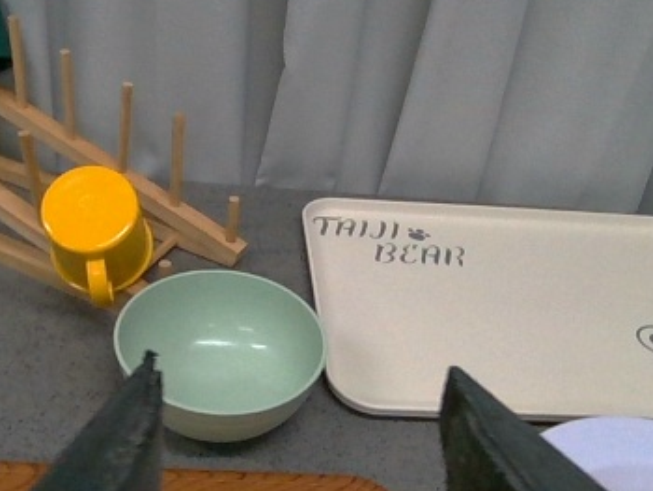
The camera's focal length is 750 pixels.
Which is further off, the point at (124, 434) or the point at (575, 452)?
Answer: The point at (575, 452).
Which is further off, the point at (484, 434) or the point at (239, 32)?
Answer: The point at (239, 32).
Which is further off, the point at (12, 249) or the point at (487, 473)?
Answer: The point at (12, 249).
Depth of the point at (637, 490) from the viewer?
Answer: Roughly 48cm.
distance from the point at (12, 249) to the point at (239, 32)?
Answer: Roughly 28cm.
